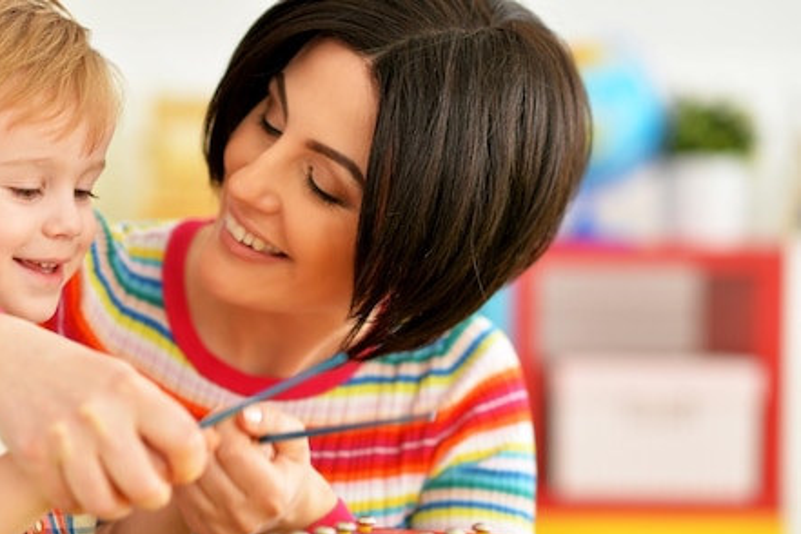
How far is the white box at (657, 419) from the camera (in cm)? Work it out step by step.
Endpoints: (546, 429), (764, 429)
Actual size ≈ 27.8 cm
Size in the image = 764 - 546 = 218 px
Focal length ≈ 2670 px
Depth = focal length * actual size / size in the image = 2670 * 27.8 / 218 = 340.5 cm
